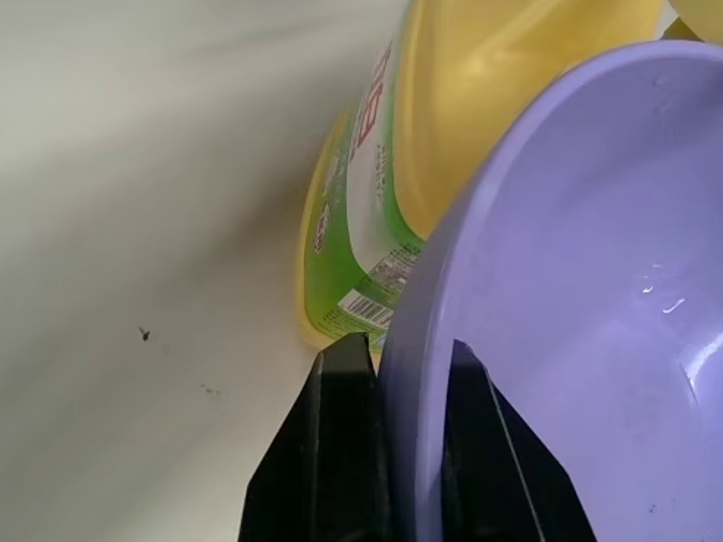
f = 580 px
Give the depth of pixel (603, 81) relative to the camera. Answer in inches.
3.6 in
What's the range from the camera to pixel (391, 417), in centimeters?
7.2 cm
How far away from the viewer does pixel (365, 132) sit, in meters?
0.219 m
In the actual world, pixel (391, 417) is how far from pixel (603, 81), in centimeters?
6.1 cm
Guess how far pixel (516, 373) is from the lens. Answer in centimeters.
12.5 cm
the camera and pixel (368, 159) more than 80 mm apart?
yes
